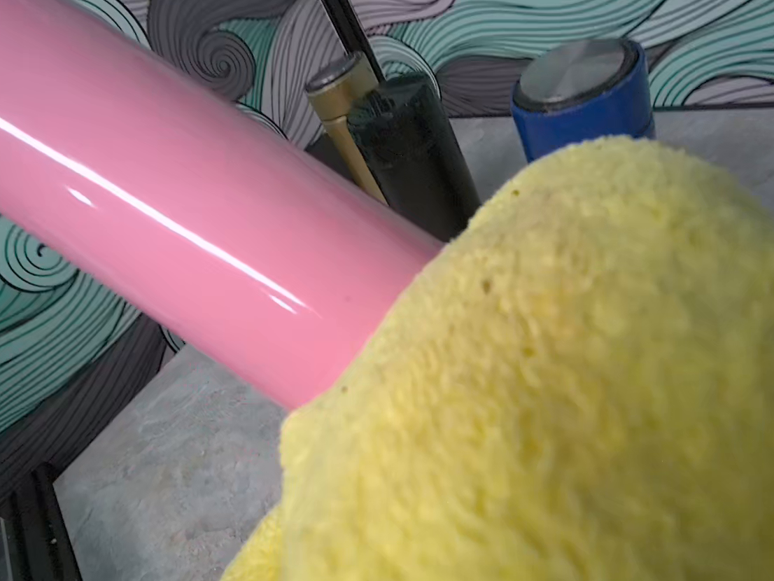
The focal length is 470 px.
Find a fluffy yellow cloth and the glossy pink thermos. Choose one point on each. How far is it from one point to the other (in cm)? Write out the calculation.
Fluffy yellow cloth: at (654, 430), depth ≈ 4.8 cm
Glossy pink thermos: at (110, 175), depth ≈ 11.2 cm
Difference in the image plane ≈ 10.1 cm
Depth difference = 11.2 - 4.8 = 6.4 cm
Straight-line distance = √(difference in the image plane² + depth difference²) = √(10.1² + 6.4²) = 12.0 cm
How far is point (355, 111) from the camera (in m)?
0.322
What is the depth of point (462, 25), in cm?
69.3
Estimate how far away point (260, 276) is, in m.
0.108
